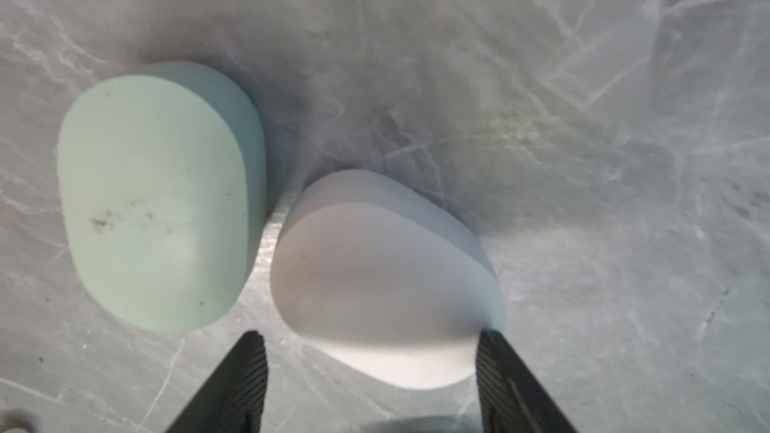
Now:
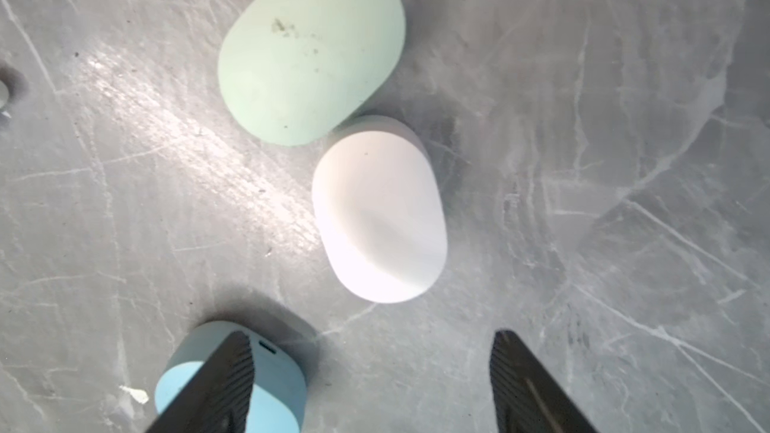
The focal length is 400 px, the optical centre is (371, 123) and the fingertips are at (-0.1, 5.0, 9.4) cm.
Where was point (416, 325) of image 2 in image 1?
[545, 336]
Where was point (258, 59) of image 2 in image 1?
[115, 267]
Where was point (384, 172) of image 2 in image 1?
[333, 260]
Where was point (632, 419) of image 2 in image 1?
out of view
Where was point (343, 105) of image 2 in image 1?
[229, 236]
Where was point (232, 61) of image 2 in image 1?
[101, 288]
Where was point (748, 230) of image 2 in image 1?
out of view
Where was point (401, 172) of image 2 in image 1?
[352, 243]
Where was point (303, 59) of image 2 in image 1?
[147, 231]
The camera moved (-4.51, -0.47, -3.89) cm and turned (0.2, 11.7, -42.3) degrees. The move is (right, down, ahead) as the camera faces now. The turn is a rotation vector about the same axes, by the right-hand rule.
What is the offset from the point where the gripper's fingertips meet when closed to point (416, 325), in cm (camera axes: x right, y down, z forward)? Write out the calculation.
Match in image 1: (545, 336)
Lens distortion: small
Corrected for the turn = (545, 336) rotated by (-0.2, -11.7, 42.3) degrees = (282, 365)
Shift in x = 282 - 416 = -134 px
Pixels from centre = 282 - 371 = -89 px
Depth = (focal length * move right - pixels from centre * move ahead) / shift = (400 * (-4.51) - (-89) * (-3.89)) / (-134) = (-1804 - 346.21) / (-134) = -2150.21 / (-134) = 16.0 cm
Right of the camera ≈ 1.8 cm
Down from the camera ≈ 7.6 cm
From the fingertips = (right, down, depth) - fingertips = (1.8, 7.6, 16.0) - (-0.1, 5.0, 9.4) = (1.9, 2.6, 6.6) cm
Would the fingertips close on that exact spot? no
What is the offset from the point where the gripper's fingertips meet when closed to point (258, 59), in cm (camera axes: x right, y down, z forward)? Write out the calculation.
Match in image 1: (115, 267)
Lens distortion: small
Corrected for the turn = (115, 267) rotated by (-0.2, -11.7, 42.3) degrees = (-54, 13)
Shift in x = -54 - 258 = -312 px
Pixels from centre = -54 - 371 = -425 px
Depth = (focal length * move right - pixels from centre * move ahead) / shift = (400 * (-4.51) - (-425) * (-3.89)) / (-312) = (-1804 - 1653.25) / (-312) = -3457.25 / (-312) = 11.1 cm
Right of the camera = (x - centre x) * depth / focal length = (258 - 371) * 11.1 / 400 = -3.1 cm
Down from the camera = (y - centre y) * depth / focal length = (59 - 123) * 11.1 / 400 = -1.8 cm
From the fingertips = (right, down, depth) - fingertips = (-3.1, -1.8, 11.1) - (-0.1, 5.0, 9.4) = (-3.0, -6.8, 1.7) cm
Would the fingertips close on that exact spot? no
